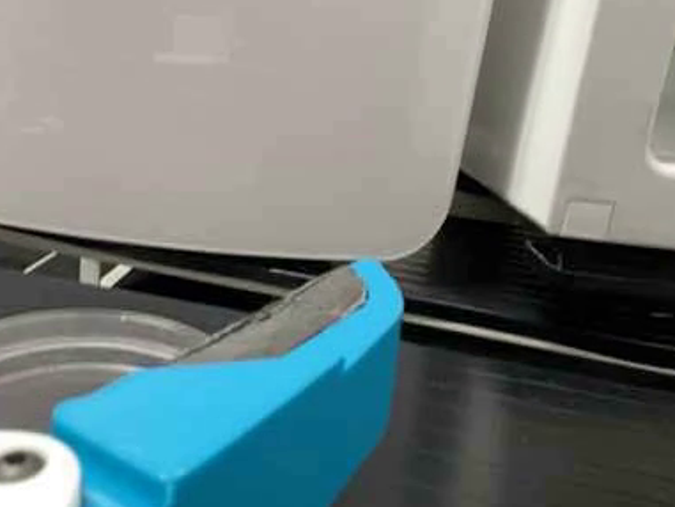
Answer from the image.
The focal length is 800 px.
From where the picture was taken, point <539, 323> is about 39.3 cm away.
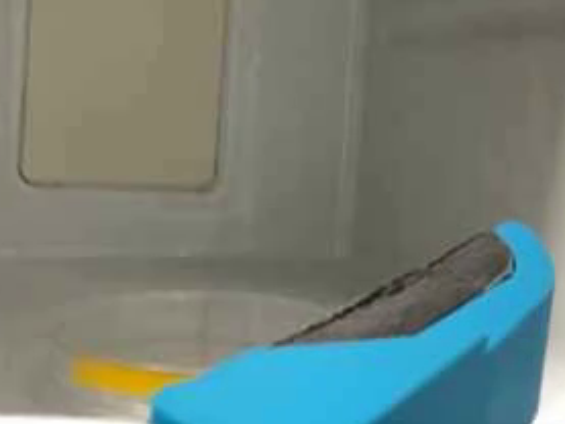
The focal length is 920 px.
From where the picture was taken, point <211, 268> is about 52.8 cm away.
